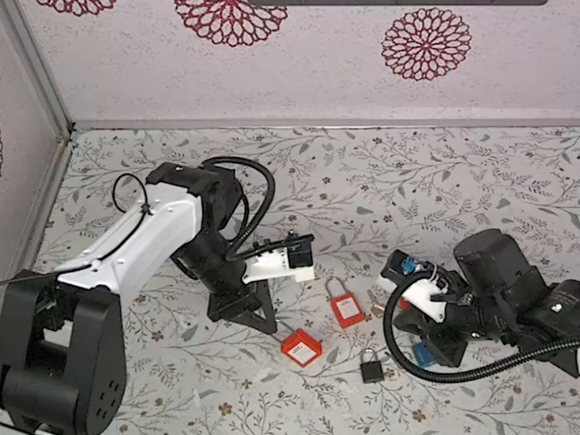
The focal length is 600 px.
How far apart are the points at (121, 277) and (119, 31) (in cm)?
70.4
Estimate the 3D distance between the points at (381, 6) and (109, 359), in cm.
78.6
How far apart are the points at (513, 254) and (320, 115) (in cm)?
71.2
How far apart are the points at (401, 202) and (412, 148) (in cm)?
14.1
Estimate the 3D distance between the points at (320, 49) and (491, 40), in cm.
32.2
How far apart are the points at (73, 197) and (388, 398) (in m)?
0.673
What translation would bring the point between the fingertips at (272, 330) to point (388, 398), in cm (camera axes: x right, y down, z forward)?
16.4, 11.6, 6.6
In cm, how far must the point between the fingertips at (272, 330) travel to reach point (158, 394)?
21.6
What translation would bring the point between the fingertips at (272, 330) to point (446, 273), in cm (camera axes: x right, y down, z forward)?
21.6, -9.3, -10.2
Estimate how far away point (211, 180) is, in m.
0.670
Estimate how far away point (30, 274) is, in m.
0.502
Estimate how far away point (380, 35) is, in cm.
112.6
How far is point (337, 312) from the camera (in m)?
0.959
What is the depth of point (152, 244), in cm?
57.7
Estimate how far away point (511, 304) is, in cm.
61.1
